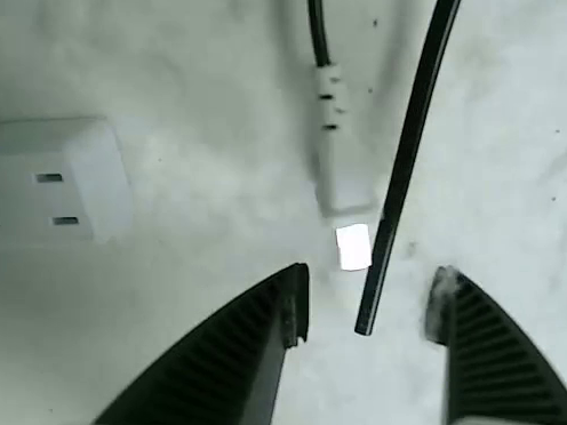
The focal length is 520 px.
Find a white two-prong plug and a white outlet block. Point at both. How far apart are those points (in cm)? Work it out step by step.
White two-prong plug: pixel (344, 177), depth ≈ 14.9 cm
White outlet block: pixel (47, 177), depth ≈ 13.0 cm
Gap in the image plane ≈ 7.5 cm
Depth gap = 14.9 - 13.0 = 1.9 cm
Total distance = sqrt(gap in the image plane^2 + depth gap^2) = sqrt(7.5^2 + 1.9^2) = 7.7 cm
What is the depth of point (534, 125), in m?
0.14
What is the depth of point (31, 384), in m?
0.20
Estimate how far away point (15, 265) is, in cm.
16.9
